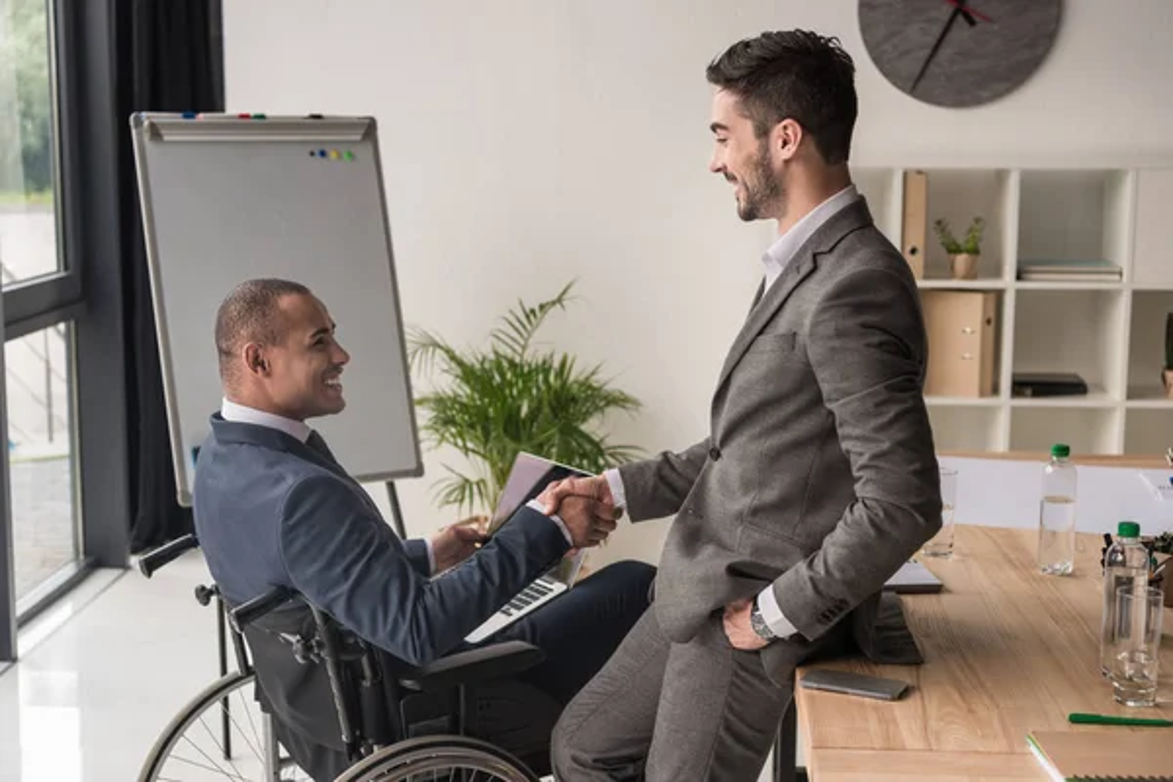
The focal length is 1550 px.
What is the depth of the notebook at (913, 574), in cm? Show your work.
Edges: (884, 584), (943, 585)
Real size ≈ 9.5 cm
Size in the image = √((943 − 884)² + (585 − 584)²) = 59 px
Distance from the camera = focal length × real size ÷ size in the image = 1550 × 9.5 ÷ 59 = 249.6 cm
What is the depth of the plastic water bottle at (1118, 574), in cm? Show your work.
Edges: (1110, 535), (1109, 678)
Real size ≈ 19.2 cm
Size in the image = √((1110 − 1109)² + (678 − 535)²) = 143 px
Distance from the camera = focal length × real size ÷ size in the image = 1550 × 19.2 ÷ 143 = 208.1 cm
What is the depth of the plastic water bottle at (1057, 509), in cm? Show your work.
Edges: (1060, 443), (1055, 575)
Real size ≈ 22.2 cm
Size in the image = √((1060 − 1055)² + (575 − 443)²) = 132 px
Distance from the camera = focal length × real size ÷ size in the image = 1550 × 22.2 ÷ 132 = 260.7 cm
